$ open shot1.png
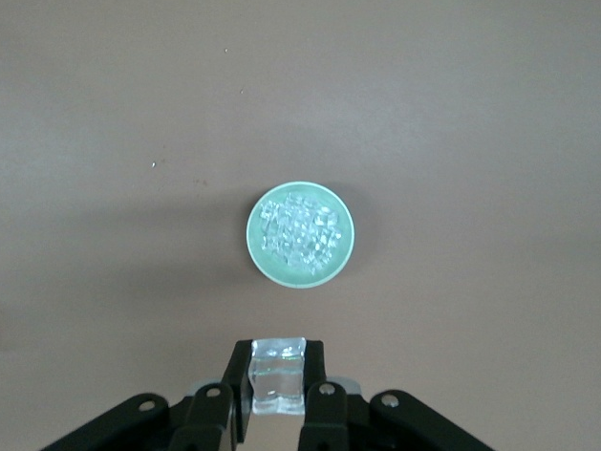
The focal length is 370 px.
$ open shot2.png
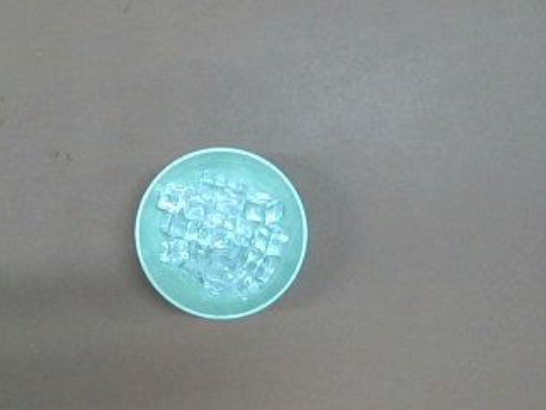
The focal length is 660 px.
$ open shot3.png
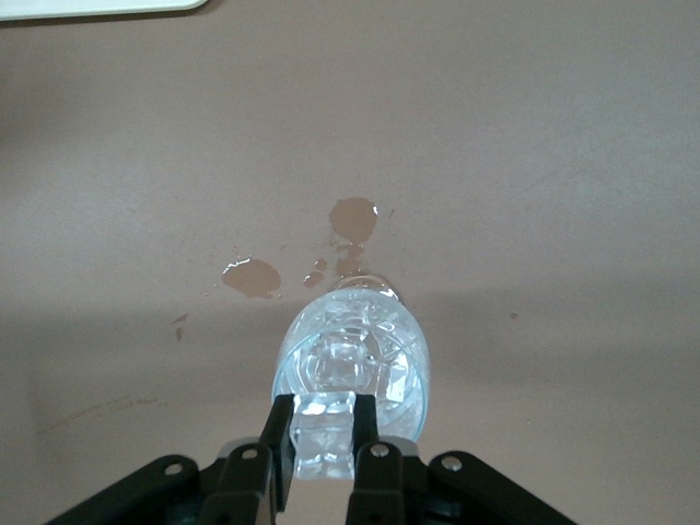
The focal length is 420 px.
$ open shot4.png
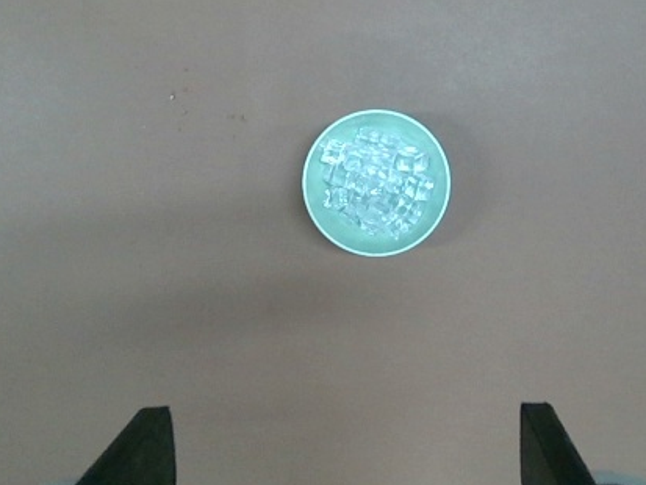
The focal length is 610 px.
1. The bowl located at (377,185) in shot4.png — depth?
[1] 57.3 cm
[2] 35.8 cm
1
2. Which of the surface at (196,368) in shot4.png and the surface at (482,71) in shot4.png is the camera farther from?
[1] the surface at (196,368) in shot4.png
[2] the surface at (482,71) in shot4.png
1
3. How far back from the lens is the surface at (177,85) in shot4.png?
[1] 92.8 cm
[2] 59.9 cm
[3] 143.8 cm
2
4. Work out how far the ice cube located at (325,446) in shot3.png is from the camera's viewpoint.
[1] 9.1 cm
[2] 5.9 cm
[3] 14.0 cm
3
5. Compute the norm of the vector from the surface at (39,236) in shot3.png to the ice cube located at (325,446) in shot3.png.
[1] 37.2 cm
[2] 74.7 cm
1
